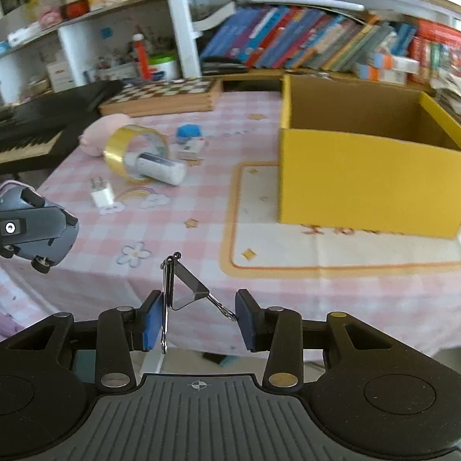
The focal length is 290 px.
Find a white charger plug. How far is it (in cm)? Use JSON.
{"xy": [101, 192], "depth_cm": 38.7}
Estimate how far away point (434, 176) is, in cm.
21.8
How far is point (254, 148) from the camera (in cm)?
45.7
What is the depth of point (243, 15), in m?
0.62
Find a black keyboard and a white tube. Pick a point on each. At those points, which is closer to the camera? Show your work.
Black keyboard: at (7, 134), depth ≈ 73.1 cm
White tube: at (161, 167), depth ≈ 39.4 cm
Depths: 39.4 < 73.1
Closer: white tube
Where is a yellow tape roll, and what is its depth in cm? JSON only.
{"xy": [119, 150], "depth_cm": 37.3}
